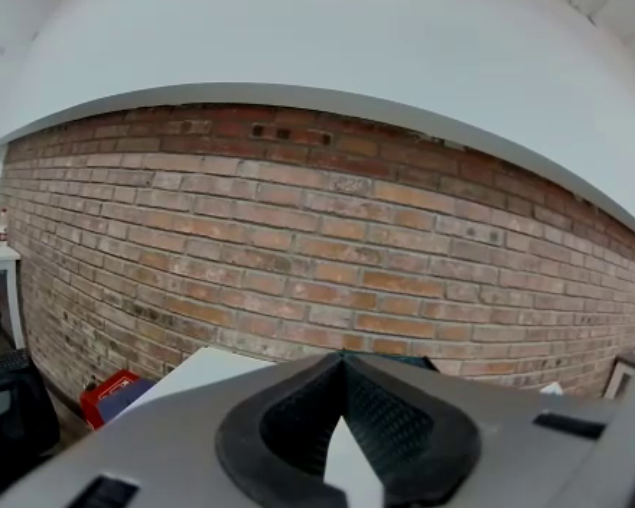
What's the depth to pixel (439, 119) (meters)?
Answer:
0.406 meters.
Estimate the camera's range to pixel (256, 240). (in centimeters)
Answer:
57.8 centimeters.
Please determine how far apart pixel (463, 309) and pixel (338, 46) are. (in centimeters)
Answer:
77.7 centimeters.
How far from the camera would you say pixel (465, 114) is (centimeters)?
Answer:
38.2 centimeters.
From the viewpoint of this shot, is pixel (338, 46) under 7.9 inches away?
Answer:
Nope.
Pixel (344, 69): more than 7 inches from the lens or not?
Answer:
Yep.
